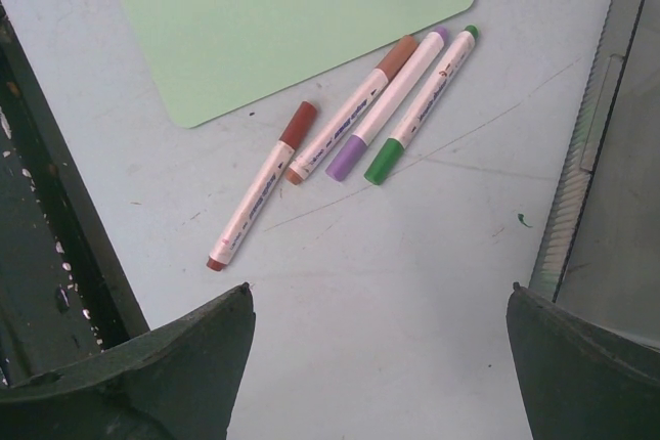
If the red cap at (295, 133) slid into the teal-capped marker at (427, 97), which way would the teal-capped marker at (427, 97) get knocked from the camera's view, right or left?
right

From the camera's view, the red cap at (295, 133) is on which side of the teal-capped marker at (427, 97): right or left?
left

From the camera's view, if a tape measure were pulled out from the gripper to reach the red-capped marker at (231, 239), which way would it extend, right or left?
left

